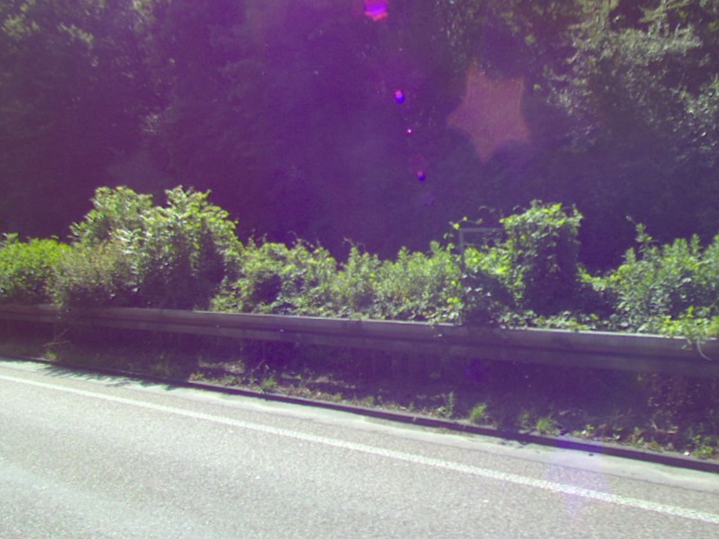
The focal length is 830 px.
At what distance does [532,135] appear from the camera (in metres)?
29.3

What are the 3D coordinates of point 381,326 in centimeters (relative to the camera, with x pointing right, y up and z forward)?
(24, -57, 864)

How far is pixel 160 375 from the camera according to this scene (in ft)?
36.0

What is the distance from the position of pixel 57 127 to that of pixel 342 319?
4492 centimetres

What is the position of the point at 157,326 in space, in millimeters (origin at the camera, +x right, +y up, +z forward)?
(-2772, -776, 11907)

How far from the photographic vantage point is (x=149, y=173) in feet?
154

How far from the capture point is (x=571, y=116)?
26365 mm

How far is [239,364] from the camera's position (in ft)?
35.1

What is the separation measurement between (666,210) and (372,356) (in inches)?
674

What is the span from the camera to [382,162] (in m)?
31.8

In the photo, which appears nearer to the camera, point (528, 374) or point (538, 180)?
point (528, 374)

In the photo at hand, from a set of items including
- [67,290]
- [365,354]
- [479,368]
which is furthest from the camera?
[67,290]

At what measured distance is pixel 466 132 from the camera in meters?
31.9

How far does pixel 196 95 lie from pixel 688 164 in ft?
76.5

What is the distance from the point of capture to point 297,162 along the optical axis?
111 feet

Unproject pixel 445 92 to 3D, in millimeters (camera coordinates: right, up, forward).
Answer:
(3273, 6472, 31101)

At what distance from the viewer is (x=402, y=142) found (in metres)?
31.9

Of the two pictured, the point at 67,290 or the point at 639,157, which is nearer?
the point at 67,290

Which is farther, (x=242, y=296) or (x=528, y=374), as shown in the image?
(x=242, y=296)

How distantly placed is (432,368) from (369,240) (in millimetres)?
23508

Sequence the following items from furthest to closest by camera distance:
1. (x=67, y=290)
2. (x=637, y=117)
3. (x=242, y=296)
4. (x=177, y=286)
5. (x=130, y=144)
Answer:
(x=130, y=144)
(x=637, y=117)
(x=67, y=290)
(x=177, y=286)
(x=242, y=296)

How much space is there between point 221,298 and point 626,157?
63.3 feet

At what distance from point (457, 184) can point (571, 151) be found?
472cm
